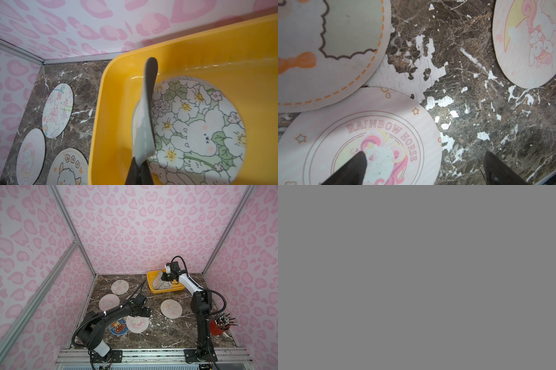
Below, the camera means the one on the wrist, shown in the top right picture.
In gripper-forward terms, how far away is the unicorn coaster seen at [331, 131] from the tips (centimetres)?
About 3.1cm

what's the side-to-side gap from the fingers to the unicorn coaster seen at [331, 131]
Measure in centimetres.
Left 9.8cm

